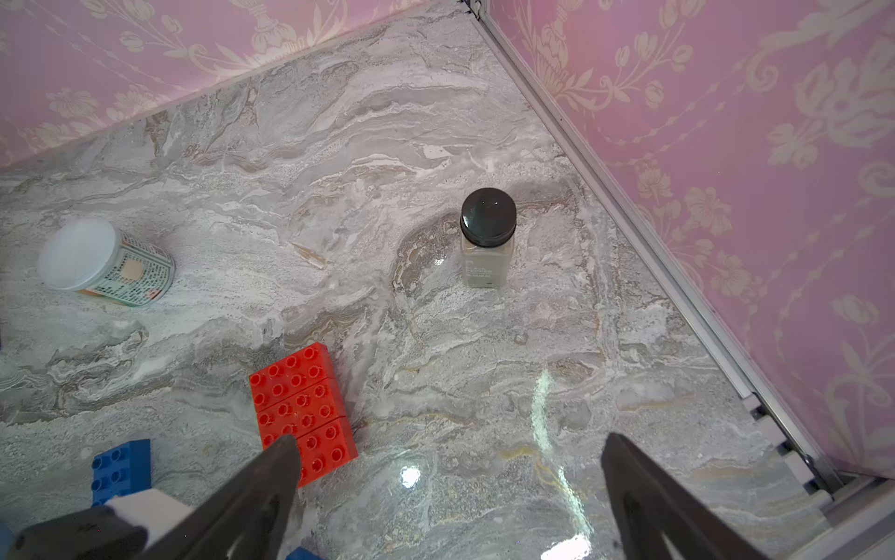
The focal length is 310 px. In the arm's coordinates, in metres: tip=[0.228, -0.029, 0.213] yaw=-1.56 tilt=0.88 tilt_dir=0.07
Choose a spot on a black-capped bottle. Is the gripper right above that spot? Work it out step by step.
Black-capped bottle: pixel (486, 237)
Going straight down, the gripper lands at: (464, 432)
Offset right in the picture ≈ 0.020 m
Offset up in the picture ≈ 0.123 m
Picture right, in the arm's axes = (cos(yaw), sin(yaw)) = (cos(-1.56), sin(-1.56)) = (0.011, -1.000)
Picture up, in the arm's axes = (-sin(yaw), cos(yaw)) = (1.000, 0.011)
Move = offset right × picture right + offset up × picture up = 0.020 × (0.011, -1.000) + 0.123 × (1.000, 0.011) = (0.123, -0.019) m
Goal = tip + move = (0.228, -0.029) + (0.123, -0.019) = (0.351, -0.048) m
Length of the move = √(0.123² + (-0.019)²) = 0.124 m
Lined up (within 0.02 m)? 0.124 ≥ 0.02, so no
